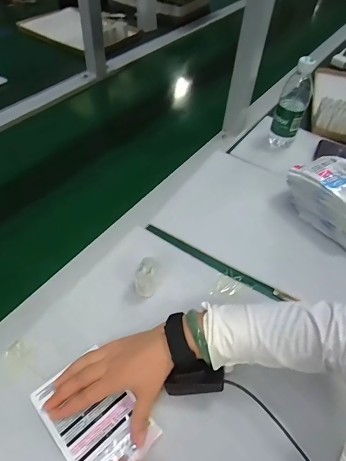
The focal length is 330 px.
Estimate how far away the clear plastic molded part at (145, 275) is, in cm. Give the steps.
Opposite edges: (146, 257), (146, 298)
Physical span ≈ 6.1 cm
Apparent span = 298 - 257 = 41 px
Distance = focal length × physical span / apparent span = 330 × 6.1 / 41 = 49.1 cm
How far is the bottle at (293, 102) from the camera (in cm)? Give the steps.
Opposite edges: (311, 56), (274, 148)
Physical span ≈ 21.0 cm
Apparent span = √((311 - 274)² + (148 - 56)²) = 99 px
Distance = focal length × physical span / apparent span = 330 × 21.0 / 99 = 70.0 cm
